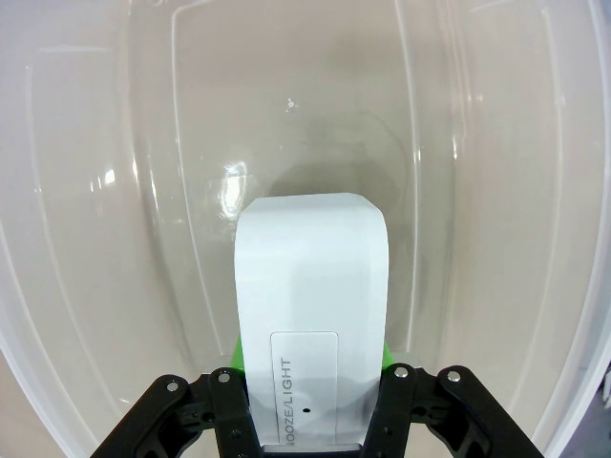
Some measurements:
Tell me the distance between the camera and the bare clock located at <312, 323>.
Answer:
9.9 centimetres
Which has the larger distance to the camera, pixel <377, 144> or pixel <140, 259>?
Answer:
Pixel <140, 259>
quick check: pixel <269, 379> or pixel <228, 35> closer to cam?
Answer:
Pixel <269, 379>
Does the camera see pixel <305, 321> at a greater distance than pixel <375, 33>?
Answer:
No
